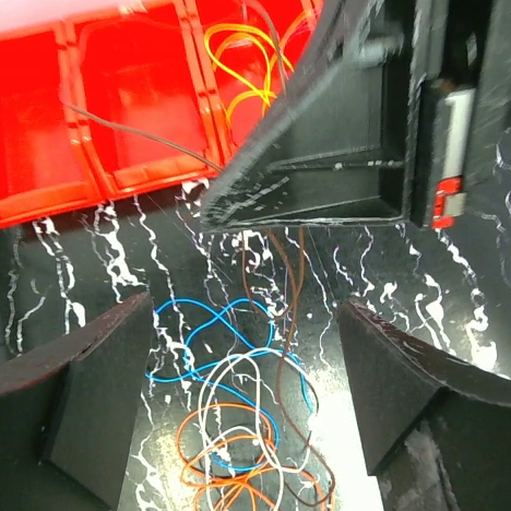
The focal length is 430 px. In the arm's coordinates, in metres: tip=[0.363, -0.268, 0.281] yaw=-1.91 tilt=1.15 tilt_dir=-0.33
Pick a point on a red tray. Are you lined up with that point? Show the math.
Red tray: pixel (18, 164)
Going straight down, the gripper lands at: (254, 351)
Error right in the picture ~ -0.257 m
Error up in the picture ~ 0.194 m
Picture right, in the arm's axes = (cos(yaw), sin(yaw)) = (cos(-1.91), sin(-1.91)) = (-0.333, -0.943)
Picture up, in the arm's axes = (-sin(yaw), cos(yaw)) = (0.943, -0.333)
Move = error right * picture right + error up * picture up = -0.257 * (-0.333, -0.943) + 0.194 * (0.943, -0.333) = (0.269, 0.178) m
New position = tip + move = (0.363, -0.268) + (0.269, 0.178) = (0.632, -0.090) m
Length of the move = sqrt(0.269**2 + 0.178**2) = 0.323 m
Lined up (within 0.02 m)? 0.323 >= 0.02, so no
